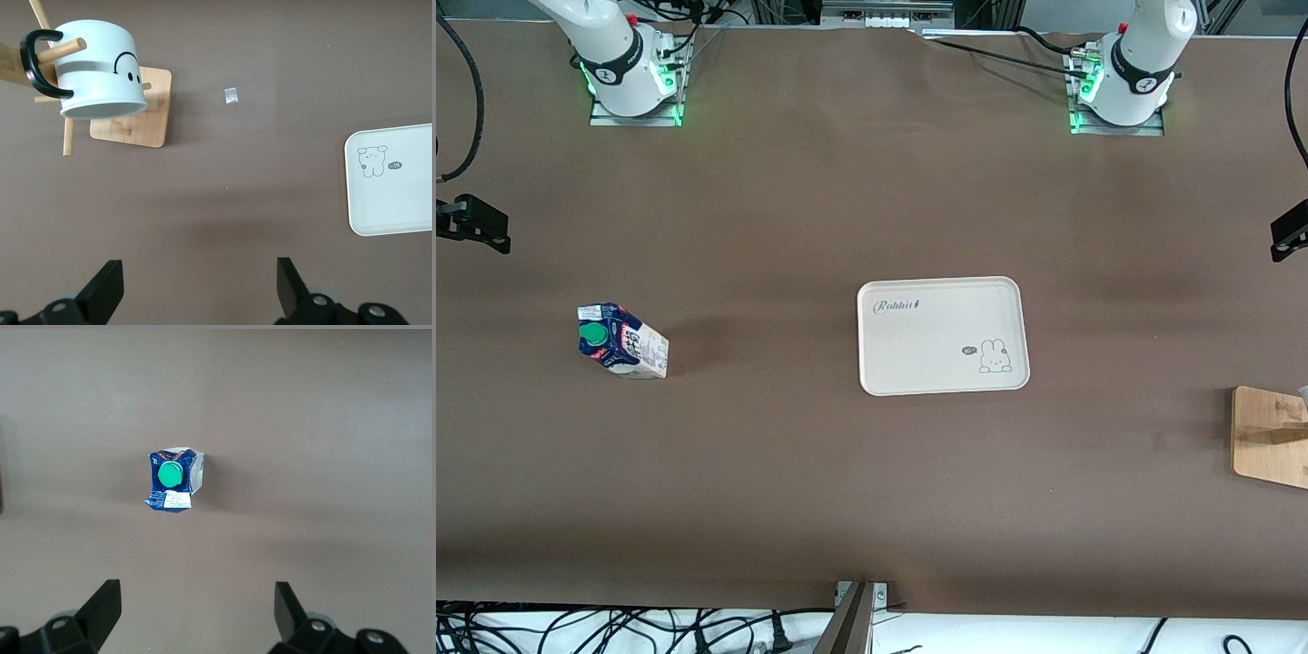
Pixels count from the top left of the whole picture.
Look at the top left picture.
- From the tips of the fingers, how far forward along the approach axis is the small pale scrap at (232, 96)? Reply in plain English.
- The forward distance from the fingertips along the tool axis to the small pale scrap at (232, 96) is 39.2cm.
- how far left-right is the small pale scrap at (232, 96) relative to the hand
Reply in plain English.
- The arm's lateral step to align the jaws with the small pale scrap at (232, 96) is 3.8cm to the right.
